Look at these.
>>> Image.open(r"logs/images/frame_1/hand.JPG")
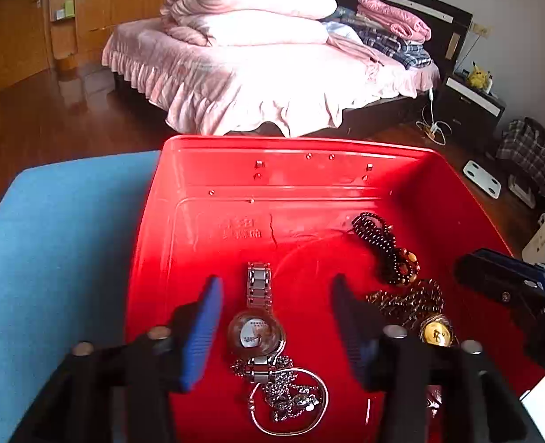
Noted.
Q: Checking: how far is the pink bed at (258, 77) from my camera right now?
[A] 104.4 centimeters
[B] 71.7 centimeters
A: [B] 71.7 centimeters
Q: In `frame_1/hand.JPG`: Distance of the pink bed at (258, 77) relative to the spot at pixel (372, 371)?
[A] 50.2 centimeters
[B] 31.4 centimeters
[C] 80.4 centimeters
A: [C] 80.4 centimeters
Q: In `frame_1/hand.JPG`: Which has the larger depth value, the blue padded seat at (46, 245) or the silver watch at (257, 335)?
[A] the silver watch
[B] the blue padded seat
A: [B] the blue padded seat
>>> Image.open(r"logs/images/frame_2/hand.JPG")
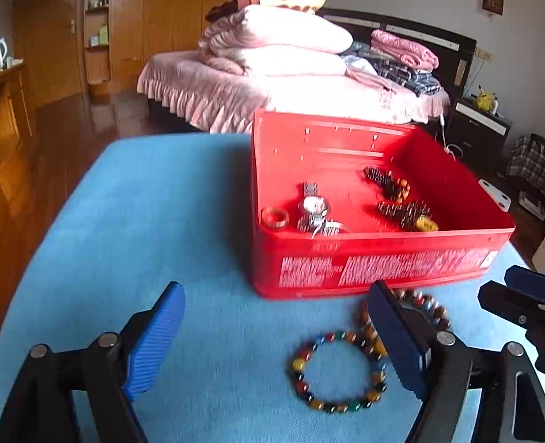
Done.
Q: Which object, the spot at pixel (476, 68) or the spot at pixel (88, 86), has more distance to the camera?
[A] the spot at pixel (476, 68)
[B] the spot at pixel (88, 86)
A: [B] the spot at pixel (88, 86)
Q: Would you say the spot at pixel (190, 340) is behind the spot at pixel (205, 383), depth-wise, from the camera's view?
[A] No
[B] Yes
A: [B] Yes
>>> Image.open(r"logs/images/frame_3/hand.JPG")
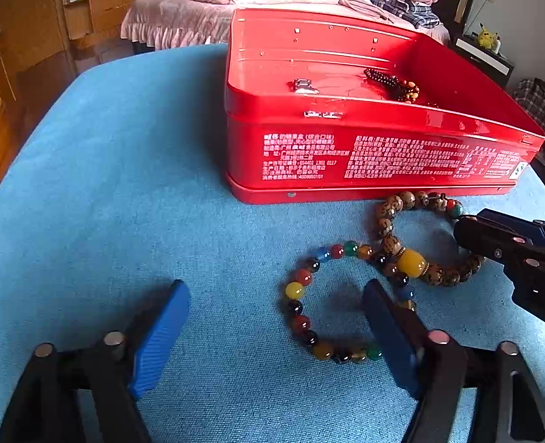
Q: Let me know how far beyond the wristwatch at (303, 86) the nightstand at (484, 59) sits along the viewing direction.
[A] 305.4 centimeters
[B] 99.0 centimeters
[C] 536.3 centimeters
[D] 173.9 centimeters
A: [B] 99.0 centimeters
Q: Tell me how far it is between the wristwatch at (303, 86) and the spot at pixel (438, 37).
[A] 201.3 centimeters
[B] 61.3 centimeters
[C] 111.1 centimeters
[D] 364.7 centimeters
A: [A] 201.3 centimeters
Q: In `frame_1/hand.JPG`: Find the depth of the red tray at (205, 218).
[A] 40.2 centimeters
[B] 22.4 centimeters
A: [B] 22.4 centimeters
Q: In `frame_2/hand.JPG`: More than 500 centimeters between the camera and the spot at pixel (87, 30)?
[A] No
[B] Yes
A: [A] No
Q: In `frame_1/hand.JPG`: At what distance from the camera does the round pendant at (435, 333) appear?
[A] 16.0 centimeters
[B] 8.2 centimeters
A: [A] 16.0 centimeters
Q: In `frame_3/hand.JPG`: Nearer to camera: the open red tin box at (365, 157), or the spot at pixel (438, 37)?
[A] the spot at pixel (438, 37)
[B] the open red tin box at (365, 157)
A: [B] the open red tin box at (365, 157)
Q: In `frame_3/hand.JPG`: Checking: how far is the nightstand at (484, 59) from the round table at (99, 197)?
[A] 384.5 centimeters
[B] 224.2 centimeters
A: [B] 224.2 centimeters
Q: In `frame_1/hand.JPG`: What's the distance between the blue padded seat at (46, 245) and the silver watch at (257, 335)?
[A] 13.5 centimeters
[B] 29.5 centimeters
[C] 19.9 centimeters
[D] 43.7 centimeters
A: [C] 19.9 centimeters
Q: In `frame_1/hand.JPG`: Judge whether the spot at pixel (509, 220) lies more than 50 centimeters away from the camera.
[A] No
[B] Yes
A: [B] Yes
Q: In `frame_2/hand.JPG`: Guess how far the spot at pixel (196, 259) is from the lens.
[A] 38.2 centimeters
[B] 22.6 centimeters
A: [B] 22.6 centimeters
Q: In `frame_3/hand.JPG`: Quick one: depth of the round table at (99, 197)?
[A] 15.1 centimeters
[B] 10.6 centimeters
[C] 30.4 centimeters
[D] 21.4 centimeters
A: [A] 15.1 centimeters
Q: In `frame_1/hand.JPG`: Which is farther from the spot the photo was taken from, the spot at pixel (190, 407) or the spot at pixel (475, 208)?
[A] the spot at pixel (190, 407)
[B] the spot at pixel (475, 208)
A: [B] the spot at pixel (475, 208)
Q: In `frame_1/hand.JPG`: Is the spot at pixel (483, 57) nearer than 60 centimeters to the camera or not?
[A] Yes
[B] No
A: [B] No
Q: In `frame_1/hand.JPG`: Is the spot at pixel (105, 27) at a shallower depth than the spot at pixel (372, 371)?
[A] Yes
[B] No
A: [B] No
